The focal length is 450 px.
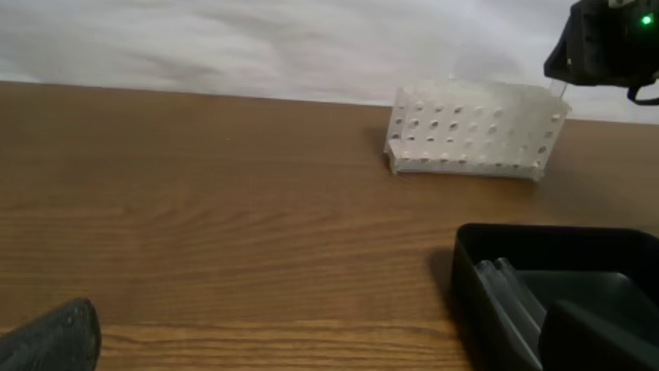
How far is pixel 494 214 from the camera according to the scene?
1.507 feet

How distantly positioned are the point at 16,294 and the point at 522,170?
1.610 ft

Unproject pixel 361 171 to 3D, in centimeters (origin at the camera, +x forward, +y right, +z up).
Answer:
(49.3, 3.5, 1.6)

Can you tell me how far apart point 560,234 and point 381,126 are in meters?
0.28

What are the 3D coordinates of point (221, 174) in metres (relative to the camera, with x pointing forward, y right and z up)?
(0.451, -0.108, 0.012)

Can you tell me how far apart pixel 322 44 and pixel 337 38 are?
22mm

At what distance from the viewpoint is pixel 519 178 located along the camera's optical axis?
1.734 ft

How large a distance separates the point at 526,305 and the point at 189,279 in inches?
9.97

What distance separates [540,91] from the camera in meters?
0.50

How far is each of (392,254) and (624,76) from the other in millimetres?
236

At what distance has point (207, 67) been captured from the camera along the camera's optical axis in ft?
1.96

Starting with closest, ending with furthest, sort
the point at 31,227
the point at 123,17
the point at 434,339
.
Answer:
the point at 434,339, the point at 31,227, the point at 123,17

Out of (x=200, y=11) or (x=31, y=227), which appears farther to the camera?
(x=200, y=11)

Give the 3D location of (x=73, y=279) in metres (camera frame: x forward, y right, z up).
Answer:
(0.317, -0.181, -0.066)

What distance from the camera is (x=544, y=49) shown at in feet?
2.10

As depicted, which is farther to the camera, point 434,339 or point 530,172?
point 530,172

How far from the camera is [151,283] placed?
323 mm

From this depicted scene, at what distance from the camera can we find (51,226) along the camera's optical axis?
0.36 meters

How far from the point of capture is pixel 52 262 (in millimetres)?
327

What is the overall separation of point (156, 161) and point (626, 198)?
522mm

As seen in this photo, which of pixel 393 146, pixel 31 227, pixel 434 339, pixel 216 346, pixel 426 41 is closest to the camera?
pixel 216 346

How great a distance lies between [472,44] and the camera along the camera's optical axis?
62.3cm
